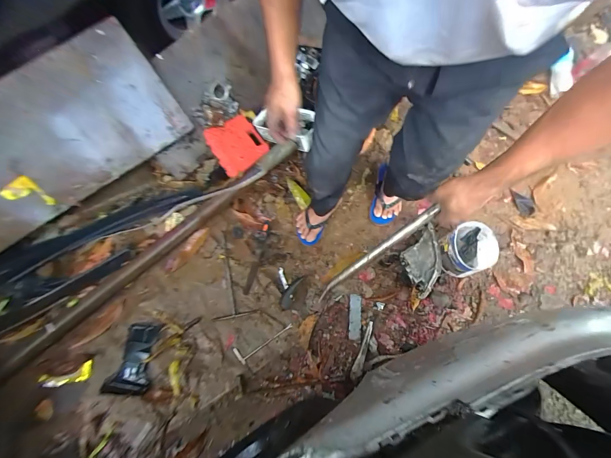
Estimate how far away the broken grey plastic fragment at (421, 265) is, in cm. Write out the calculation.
Edge pixels: (430, 223), (420, 299)
Real size parallel to the image plane ≈ 26.8 cm
Size in the image = √((430 − 420)² + (299 − 223)²) = 77 px
Focal length ≈ 300 px
Depth = focal length × real size ÷ size in the image = 300 × 26.8 ÷ 77 = 104.4 cm
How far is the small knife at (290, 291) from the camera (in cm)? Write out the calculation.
Edge pixels: (282, 267), (282, 309)
Real size parallel to the image plane ≈ 14.8 cm
Size in the image = 309 − 267 = 42 px
Depth = focal length × real size ÷ size in the image = 300 × 14.8 ÷ 42 = 105.7 cm
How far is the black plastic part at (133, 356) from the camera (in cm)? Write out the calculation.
Edge pixels: (139, 322), (123, 395)
Real size parallel to the image plane ≈ 24.7 cm
Size in the image = √((139 − 123)² + (395 − 322)²) = 75 px
Depth = focal length × real size ÷ size in the image = 300 × 24.7 ÷ 75 = 98.8 cm
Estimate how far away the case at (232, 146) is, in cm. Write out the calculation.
Edge pixels: (206, 127), (239, 175)
Real size parallel to the image plane ≈ 23.2 cm
Size in the image = √((239 − 206)² + (175 − 127)²) = 58 px
Depth = focal length × real size ÷ size in the image = 300 × 23.2 ÷ 58 = 120.0 cm
